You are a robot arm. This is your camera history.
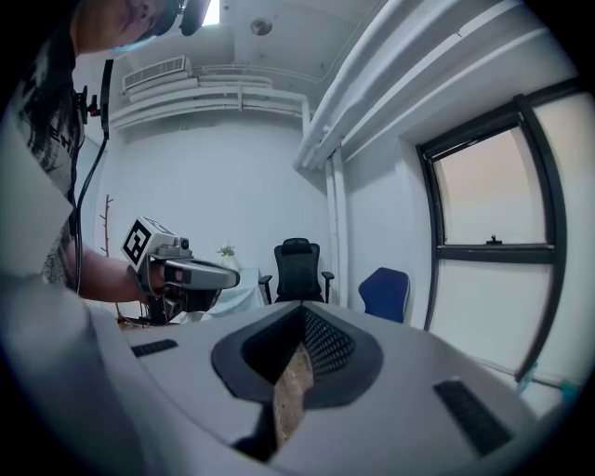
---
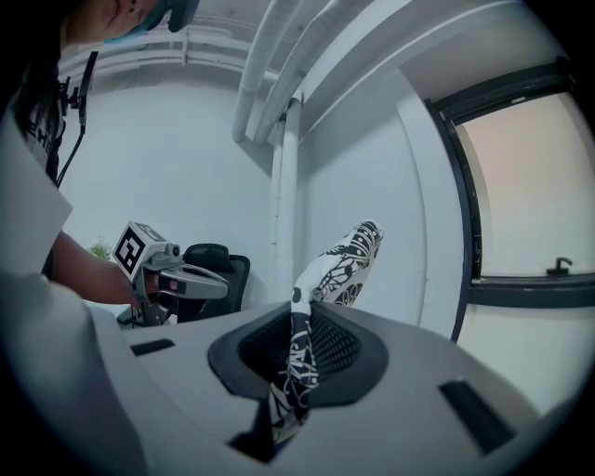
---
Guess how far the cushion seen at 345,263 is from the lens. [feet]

~0.4 feet

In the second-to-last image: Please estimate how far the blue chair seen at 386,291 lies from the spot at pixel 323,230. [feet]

~3.8 feet

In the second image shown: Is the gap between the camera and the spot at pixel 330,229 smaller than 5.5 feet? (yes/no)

yes

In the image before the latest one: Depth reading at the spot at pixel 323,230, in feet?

~6.1 feet

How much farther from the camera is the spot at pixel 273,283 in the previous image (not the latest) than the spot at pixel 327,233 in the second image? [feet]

3.0 feet

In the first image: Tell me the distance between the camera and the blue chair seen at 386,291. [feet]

~2.7 feet

